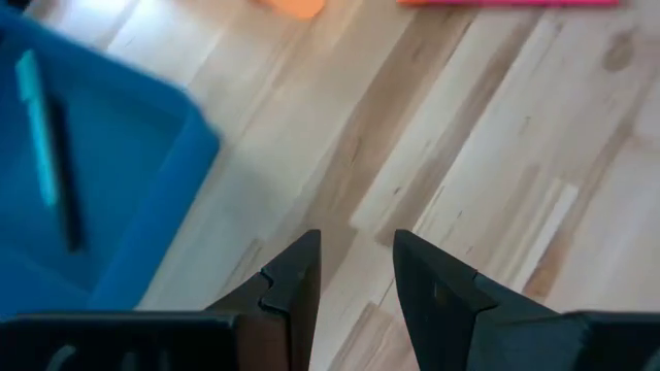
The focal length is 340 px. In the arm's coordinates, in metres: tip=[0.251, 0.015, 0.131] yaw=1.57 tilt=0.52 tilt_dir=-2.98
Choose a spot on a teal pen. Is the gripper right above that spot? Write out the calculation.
Teal pen: pixel (37, 130)
Going straight down, the gripper lands at: (364, 245)
Gap right in the image ~ -0.276 m
Gap up in the image ~ 0.099 m
Image right, in the arm's axes = (cos(yaw), sin(yaw)) = (cos(1.57), sin(1.57)) = (0.001, 1.000)
Image up, in the arm's axes = (-sin(yaw), cos(yaw)) = (-1.000, 0.001)
Move = gap right * image right + gap up * image up = -0.276 * (0.001, 1.000) + 0.099 * (-1.000, 0.001) = (-0.099, -0.276) m
Target = tip + move = (0.251, 0.015) + (-0.099, -0.276) = (0.152, -0.261) m
Distance to move = sqrt((-0.099)**2 + (-0.276)**2) = 0.293 m
Lined up (within 0.02 m)? 0.293 >= 0.02, so no
